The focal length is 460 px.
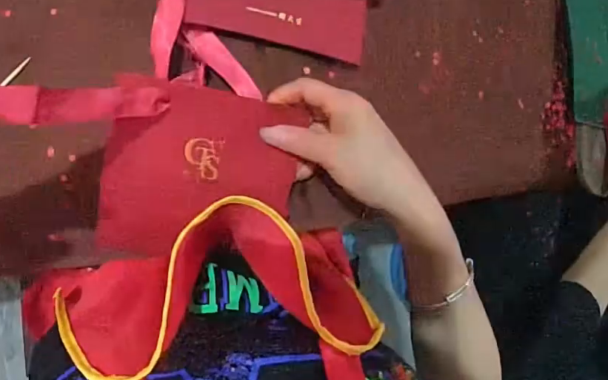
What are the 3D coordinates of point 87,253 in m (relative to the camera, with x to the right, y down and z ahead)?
(-0.165, 0.046, 0.317)

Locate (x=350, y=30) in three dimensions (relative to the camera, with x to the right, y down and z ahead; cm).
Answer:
(4.4, -12.6, 34.9)

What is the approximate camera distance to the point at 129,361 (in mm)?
183

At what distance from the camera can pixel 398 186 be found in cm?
30.4

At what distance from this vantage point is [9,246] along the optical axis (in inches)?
11.86

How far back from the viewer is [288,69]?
0.356 metres

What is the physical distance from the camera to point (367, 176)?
0.305 m

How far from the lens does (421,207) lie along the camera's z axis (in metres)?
0.306

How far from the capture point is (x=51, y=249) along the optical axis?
0.311 meters

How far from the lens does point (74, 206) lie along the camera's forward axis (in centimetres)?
31.2

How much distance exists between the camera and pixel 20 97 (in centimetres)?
19.1
